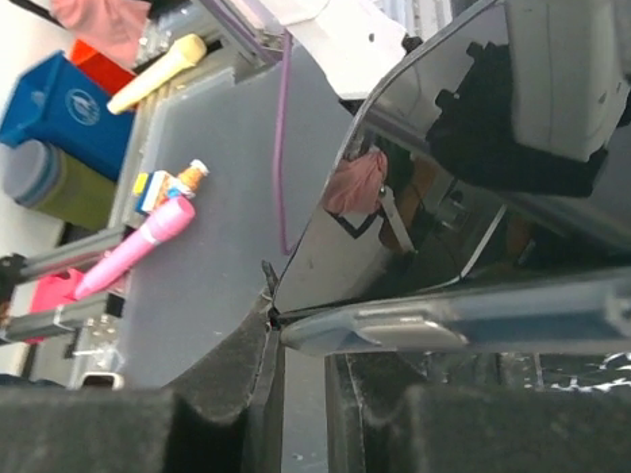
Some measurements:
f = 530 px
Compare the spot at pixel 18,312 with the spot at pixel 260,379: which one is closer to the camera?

The spot at pixel 260,379.

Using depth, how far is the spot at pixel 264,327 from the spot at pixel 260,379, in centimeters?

2.6 cm.

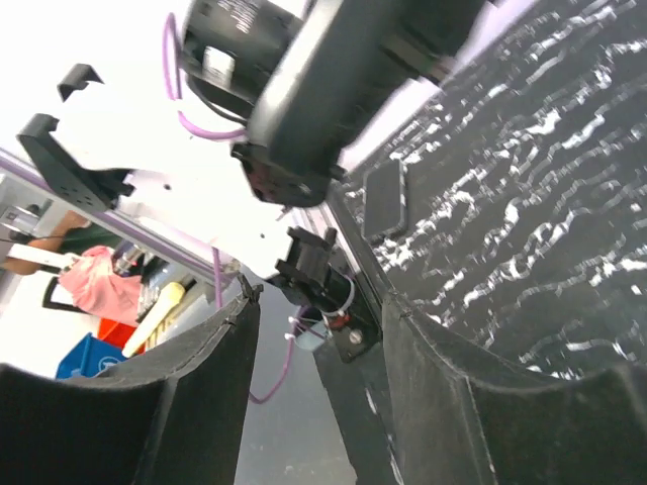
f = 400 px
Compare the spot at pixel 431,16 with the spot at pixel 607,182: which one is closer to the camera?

The spot at pixel 431,16.

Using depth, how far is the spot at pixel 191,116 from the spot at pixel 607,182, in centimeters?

42.7 cm.

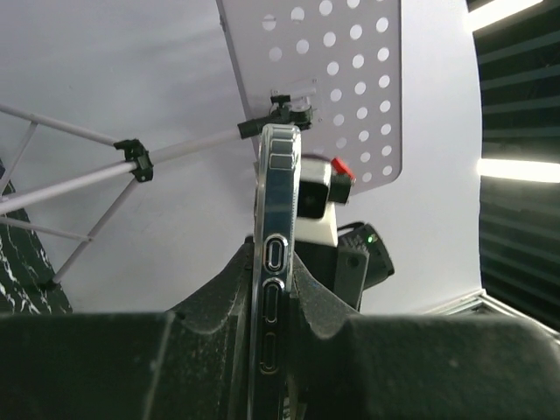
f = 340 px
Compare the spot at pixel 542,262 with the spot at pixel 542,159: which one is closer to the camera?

The spot at pixel 542,159.

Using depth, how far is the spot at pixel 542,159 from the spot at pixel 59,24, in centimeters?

244.8 cm.

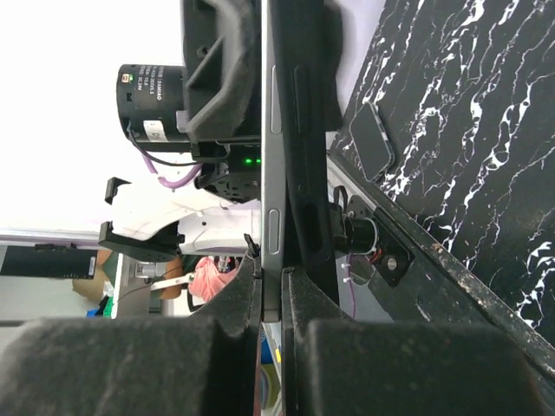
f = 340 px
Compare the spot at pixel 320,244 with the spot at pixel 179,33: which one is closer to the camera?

The spot at pixel 320,244.

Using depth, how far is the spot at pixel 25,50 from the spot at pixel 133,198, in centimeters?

39.5 cm.

